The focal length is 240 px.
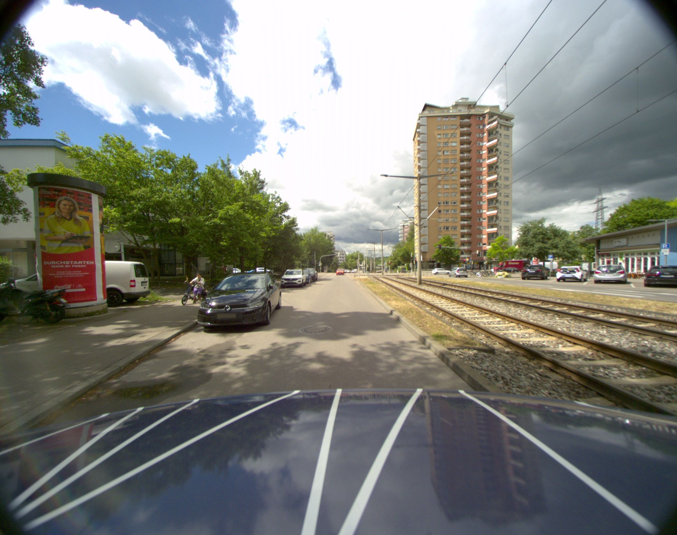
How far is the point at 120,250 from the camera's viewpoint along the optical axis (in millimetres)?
10982

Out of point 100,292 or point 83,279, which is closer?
point 83,279

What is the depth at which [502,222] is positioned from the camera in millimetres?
79394

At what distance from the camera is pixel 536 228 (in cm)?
3648

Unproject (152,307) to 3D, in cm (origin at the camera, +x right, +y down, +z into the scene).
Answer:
(-788, 156, 998)

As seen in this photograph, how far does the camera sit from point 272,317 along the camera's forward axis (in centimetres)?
816

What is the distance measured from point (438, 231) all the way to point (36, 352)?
8460cm

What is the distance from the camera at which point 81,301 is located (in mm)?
7120

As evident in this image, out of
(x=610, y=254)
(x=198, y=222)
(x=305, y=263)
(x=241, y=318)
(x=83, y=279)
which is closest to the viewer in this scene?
(x=241, y=318)

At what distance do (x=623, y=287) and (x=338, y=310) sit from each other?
67.5 feet

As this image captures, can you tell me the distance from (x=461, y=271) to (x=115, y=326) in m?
39.1

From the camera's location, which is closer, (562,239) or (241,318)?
(241,318)

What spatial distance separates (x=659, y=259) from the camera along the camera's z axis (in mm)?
25468

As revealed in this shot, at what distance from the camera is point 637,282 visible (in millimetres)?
19065

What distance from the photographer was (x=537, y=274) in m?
26.5

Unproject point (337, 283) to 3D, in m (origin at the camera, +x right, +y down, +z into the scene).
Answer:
(-0.25, 1.41, 26.21)

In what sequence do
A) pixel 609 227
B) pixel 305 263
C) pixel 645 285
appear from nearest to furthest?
pixel 645 285 < pixel 609 227 < pixel 305 263

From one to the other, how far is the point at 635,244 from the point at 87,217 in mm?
48117

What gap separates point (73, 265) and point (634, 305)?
18432 mm

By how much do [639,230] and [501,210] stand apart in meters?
55.2

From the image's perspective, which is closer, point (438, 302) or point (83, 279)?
point (83, 279)

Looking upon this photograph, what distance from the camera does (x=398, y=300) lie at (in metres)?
10.5

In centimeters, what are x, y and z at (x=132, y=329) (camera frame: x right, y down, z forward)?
(-560, 160, 641)
